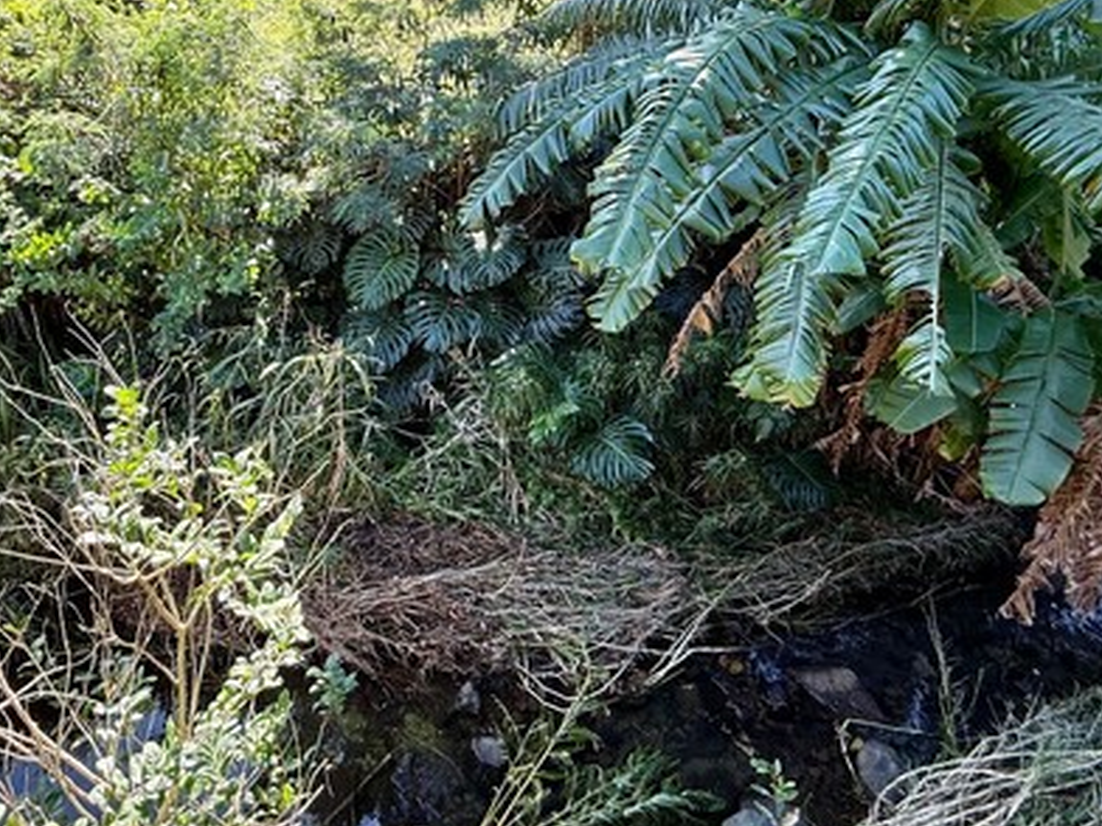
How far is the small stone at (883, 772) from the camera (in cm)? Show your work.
Opposite edges: (874, 739), (874, 799)
Actual size ≈ 20.2 cm
Size in the image = 799 - 739 = 60 px
Focal length ≈ 810 px
Distance = focal length · actual size / size in the image = 810 · 20.2 / 60 = 272.7 cm
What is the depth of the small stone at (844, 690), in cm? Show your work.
Opposite edges: (811, 666), (879, 722)
Actual size ≈ 32.6 cm
Size in the image = √((879 - 811)² + (722 - 666)²) = 88 px
Distance = focal length · actual size / size in the image = 810 · 32.6 / 88 = 300.1 cm
